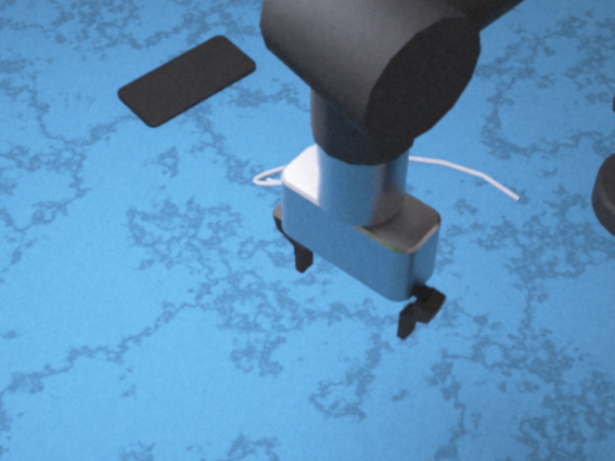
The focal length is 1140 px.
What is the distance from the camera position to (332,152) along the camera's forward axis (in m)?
0.673

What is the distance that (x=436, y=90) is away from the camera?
629mm

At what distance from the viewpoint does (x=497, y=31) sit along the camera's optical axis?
1.280 m

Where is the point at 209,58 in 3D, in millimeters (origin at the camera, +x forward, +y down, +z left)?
(1243, -188, 106)

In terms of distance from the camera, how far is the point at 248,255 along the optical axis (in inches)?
42.70

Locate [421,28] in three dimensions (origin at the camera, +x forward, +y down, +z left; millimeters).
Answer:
(582, -103, -58)

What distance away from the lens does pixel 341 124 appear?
651 millimetres

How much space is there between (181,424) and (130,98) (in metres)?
0.392

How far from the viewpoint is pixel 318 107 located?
659 mm

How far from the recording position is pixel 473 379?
99.8 cm

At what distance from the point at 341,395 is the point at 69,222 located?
1.064ft

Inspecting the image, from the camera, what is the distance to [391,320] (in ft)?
3.403

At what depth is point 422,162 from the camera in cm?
115.5

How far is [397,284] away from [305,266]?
0.389 ft

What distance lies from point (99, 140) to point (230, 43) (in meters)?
0.189

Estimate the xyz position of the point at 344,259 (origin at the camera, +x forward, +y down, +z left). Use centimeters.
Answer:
(75.8, 2.0, -2.5)
